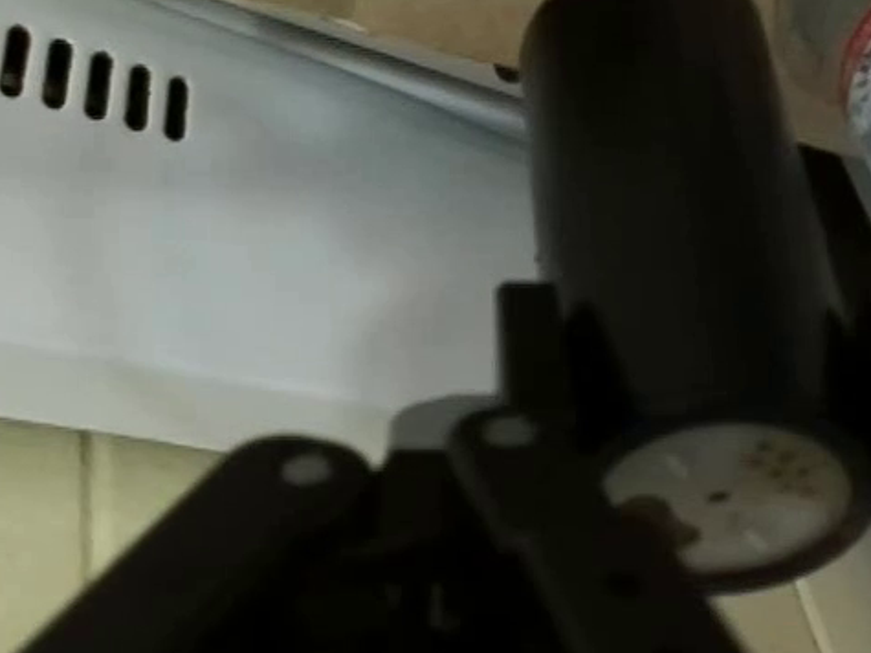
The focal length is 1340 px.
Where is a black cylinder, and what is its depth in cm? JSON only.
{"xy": [677, 232], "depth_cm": 16.2}
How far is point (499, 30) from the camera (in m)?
0.274
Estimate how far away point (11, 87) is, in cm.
34.2
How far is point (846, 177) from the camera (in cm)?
50.6
